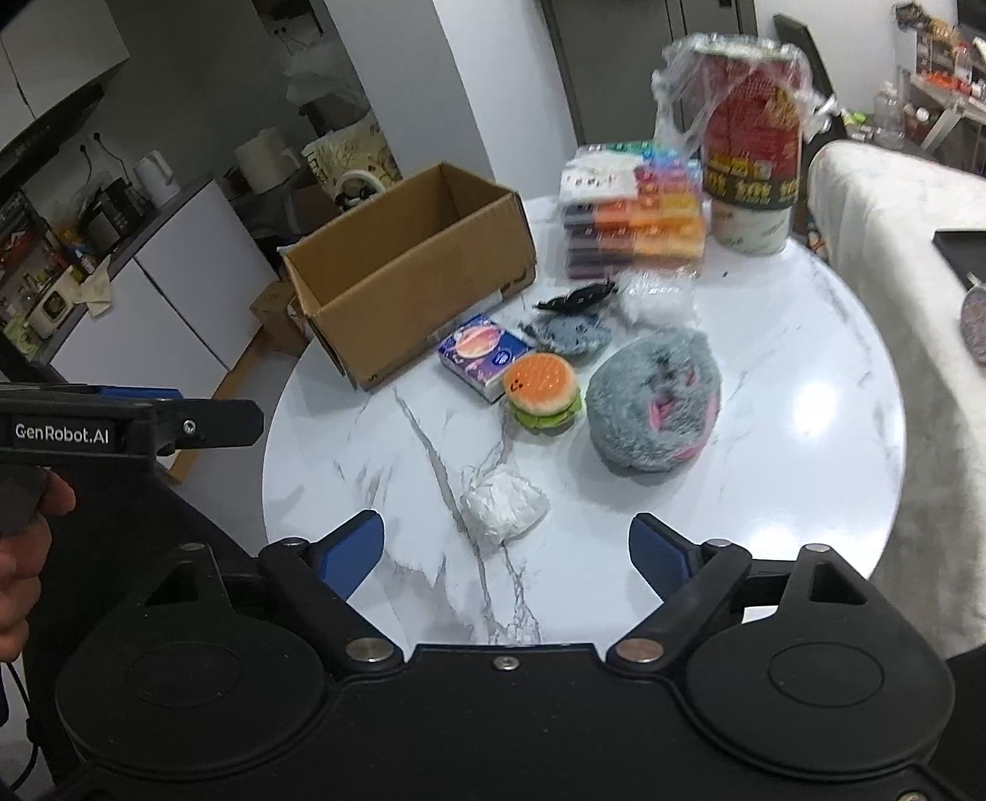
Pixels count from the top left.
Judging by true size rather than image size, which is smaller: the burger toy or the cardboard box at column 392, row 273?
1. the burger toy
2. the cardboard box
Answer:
1. the burger toy
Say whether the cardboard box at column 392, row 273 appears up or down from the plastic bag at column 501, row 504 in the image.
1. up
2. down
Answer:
1. up
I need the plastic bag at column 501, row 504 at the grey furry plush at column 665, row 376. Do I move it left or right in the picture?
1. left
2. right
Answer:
2. right
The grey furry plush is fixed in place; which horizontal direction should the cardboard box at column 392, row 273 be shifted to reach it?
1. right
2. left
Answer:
1. right
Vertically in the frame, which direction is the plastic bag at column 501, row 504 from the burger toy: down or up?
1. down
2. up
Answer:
1. down
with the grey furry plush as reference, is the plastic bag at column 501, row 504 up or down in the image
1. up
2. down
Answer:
2. down
